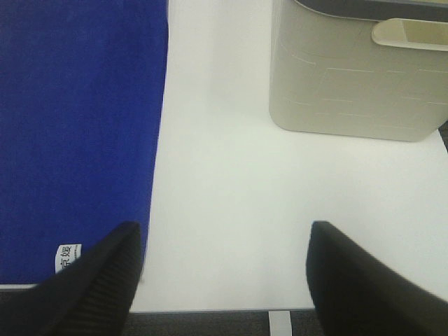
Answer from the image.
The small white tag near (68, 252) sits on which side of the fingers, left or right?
Left.
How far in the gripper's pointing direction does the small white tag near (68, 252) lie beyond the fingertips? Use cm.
21.0 cm.
